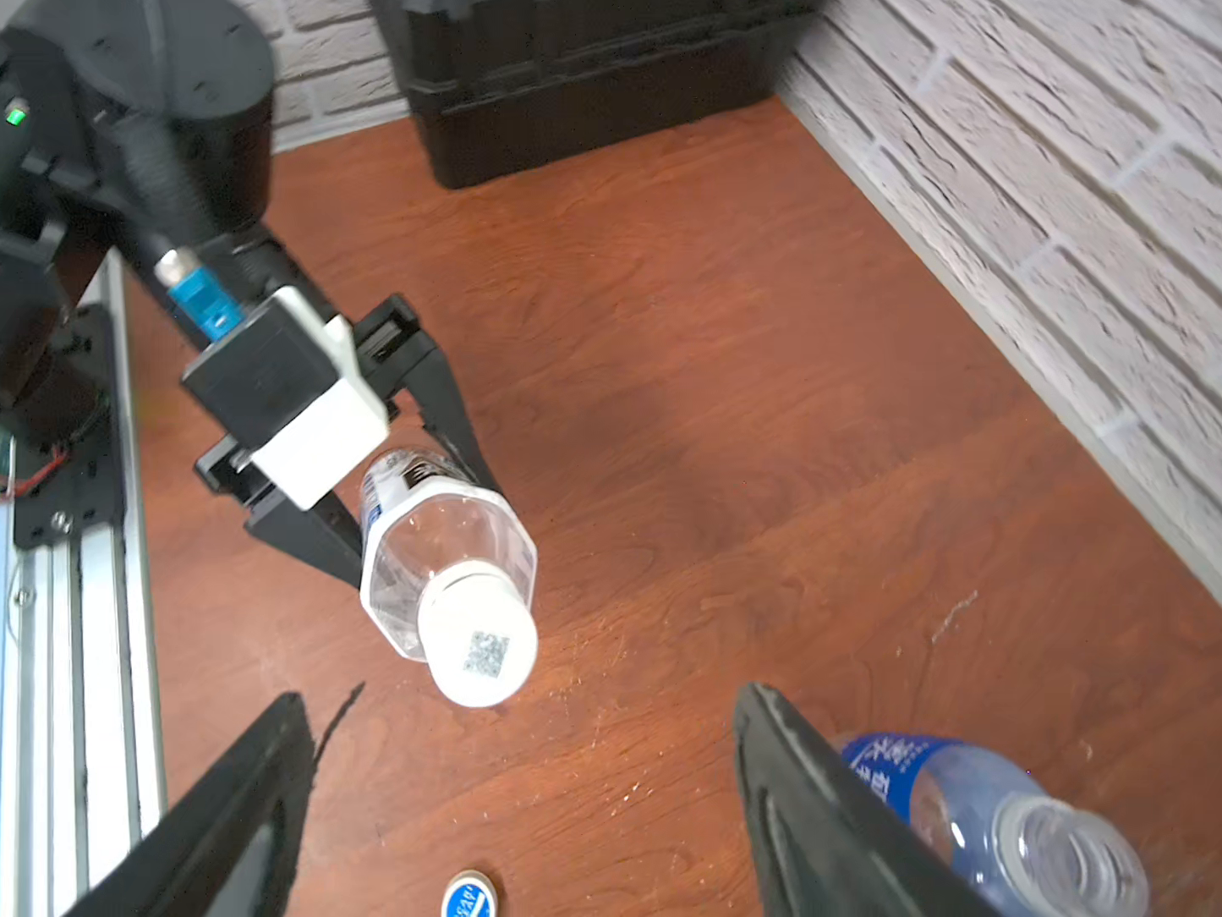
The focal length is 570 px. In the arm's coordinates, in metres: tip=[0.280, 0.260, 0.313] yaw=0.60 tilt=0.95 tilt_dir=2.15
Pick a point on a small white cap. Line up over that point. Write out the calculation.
Small white cap: pixel (481, 649)
Going straight down, the gripper lands at: (512, 724)
Error right in the image ≈ -0.011 m
Error up in the image ≈ 0.016 m
Image right, in the arm's axes = (cos(yaw), sin(yaw)) = (cos(0.60), sin(0.60)) = (0.825, 0.565)
Image up, in the arm's axes = (-sin(yaw), cos(yaw)) = (-0.565, 0.825)
Move = error right × image right + error up × image up = -0.011 × (0.825, 0.565) + 0.016 × (-0.565, 0.825) = (-0.018, 0.007) m
New position = tip + move = (0.280, 0.260) + (-0.018, 0.007) = (0.262, 0.267) m
Distance to move = √((-0.018)² + 0.007²) = 0.019 m
Lined up to begin with (within 0.02 m)? 0.019 < 0.02, so yes
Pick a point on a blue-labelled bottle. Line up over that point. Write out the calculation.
Blue-labelled bottle: pixel (977, 805)
Going straight down, the gripper lands at: (512, 724)
Error right in the image ≈ 0.165 m
Error up in the image ≈ -0.022 m
Image right, in the arm's axes = (cos(yaw), sin(yaw)) = (cos(0.60), sin(0.60)) = (0.825, 0.565)
Image up, in the arm's axes = (-sin(yaw), cos(yaw)) = (-0.565, 0.825)
Move = error right × image right + error up × image up = 0.165 × (0.825, 0.565) + (-0.022) × (-0.565, 0.825) = (0.149, 0.075) m
New position = tip + move = (0.280, 0.260) + (0.149, 0.075) = (0.429, 0.335) m
Distance to move = √(0.149² + 0.075²) = 0.167 m
Lined up to begin with (within 0.02 m)? 0.167 ≥ 0.02, so no
